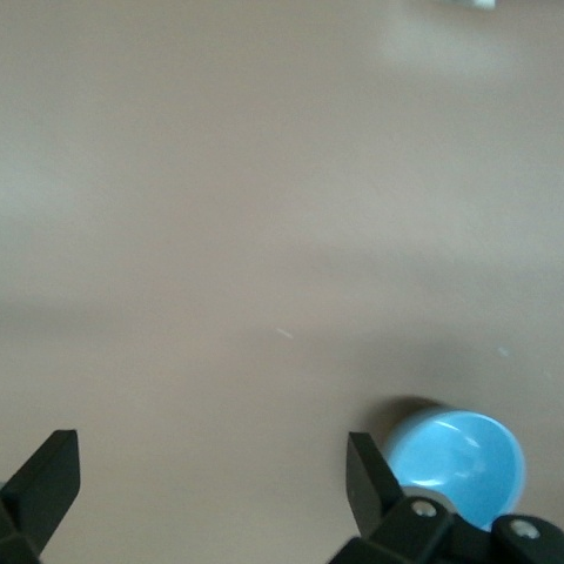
* **jaw tips to the blue bowl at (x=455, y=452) forward along the approach axis:** 288 mm.
* **the blue bowl side-to-side offset relative to the gripper:** Right: 229 mm.
